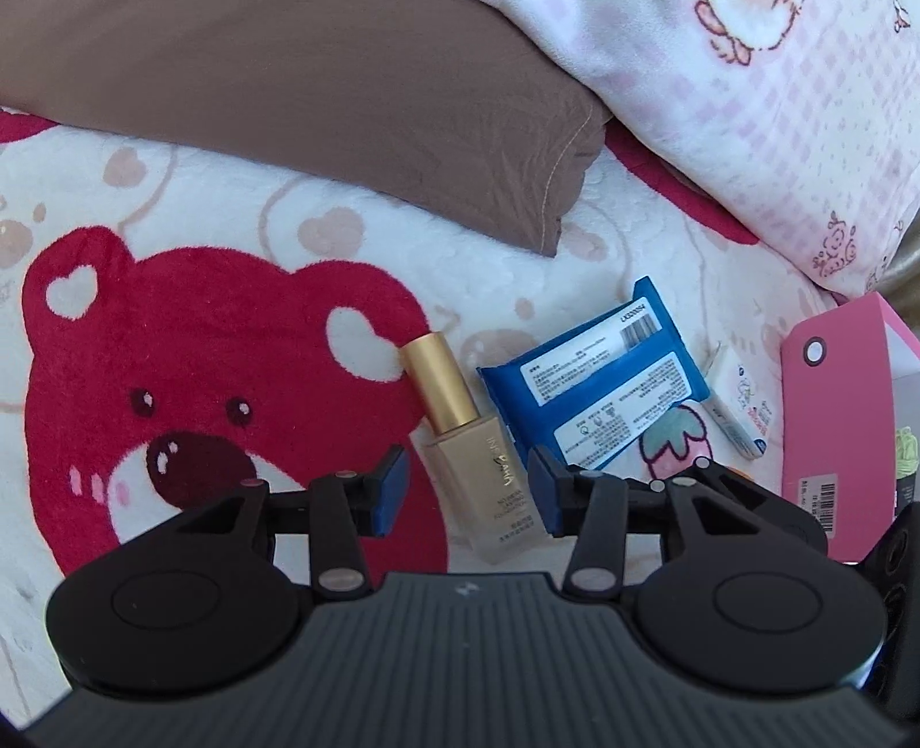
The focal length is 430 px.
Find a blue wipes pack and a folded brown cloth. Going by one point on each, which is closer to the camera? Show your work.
Blue wipes pack: at (598, 396), depth: about 22.2 cm
Folded brown cloth: at (345, 114), depth: about 18.5 cm
Depths: 18.5 < 22.2
Answer: folded brown cloth
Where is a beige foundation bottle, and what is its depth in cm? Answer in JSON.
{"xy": [480, 461], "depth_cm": 18.6}
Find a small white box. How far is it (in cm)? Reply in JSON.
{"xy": [742, 408], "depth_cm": 25.2}
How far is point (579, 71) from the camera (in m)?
0.18
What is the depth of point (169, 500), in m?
0.15
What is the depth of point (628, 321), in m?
0.23
